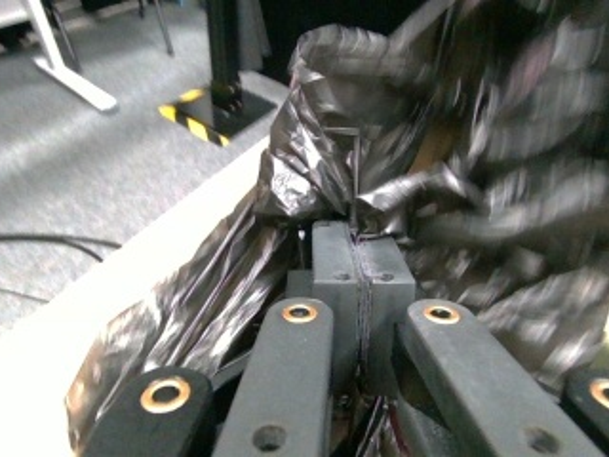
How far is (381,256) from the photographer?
9.5 centimetres

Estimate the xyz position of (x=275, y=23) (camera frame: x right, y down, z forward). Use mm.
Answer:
(-106, -744, 1500)

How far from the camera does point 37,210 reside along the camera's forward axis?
128.9 cm

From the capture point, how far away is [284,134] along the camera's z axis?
14.8 centimetres

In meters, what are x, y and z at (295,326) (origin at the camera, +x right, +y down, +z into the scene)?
(-0.001, 0.017, 0.070)

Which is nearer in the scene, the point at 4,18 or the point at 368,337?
the point at 368,337

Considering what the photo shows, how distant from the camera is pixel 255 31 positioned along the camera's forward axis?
4.967 feet

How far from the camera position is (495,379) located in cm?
5.7

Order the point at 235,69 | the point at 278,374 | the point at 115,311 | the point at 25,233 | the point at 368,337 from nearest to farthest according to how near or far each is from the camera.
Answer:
the point at 278,374 < the point at 368,337 < the point at 115,311 < the point at 25,233 < the point at 235,69

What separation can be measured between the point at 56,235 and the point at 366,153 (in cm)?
133.2

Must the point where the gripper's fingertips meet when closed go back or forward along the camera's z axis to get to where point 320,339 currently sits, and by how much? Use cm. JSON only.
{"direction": "back", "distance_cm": 4.7}

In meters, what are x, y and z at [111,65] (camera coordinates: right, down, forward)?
(-0.881, -0.744, 1.894)

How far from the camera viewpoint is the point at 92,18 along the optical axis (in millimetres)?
2184

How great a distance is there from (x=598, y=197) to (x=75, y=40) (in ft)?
7.992

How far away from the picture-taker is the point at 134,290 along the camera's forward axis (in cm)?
41.3

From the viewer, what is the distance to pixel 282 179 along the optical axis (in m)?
0.138

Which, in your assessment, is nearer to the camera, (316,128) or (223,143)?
(316,128)

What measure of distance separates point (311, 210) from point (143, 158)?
1497 millimetres

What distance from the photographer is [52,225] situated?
49.50 inches

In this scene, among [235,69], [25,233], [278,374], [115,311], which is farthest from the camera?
[235,69]

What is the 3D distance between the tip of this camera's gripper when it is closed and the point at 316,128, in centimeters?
5.1

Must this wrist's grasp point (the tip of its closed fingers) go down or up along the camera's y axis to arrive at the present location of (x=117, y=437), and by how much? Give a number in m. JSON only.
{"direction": "down", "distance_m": 0.018}

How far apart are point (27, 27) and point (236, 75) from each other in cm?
116.8

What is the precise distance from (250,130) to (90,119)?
0.624 metres

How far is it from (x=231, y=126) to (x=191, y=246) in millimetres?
1253

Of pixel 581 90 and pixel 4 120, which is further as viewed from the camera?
pixel 4 120

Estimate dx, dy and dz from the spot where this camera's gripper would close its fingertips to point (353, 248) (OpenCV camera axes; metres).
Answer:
(0.000, -0.003, -0.012)
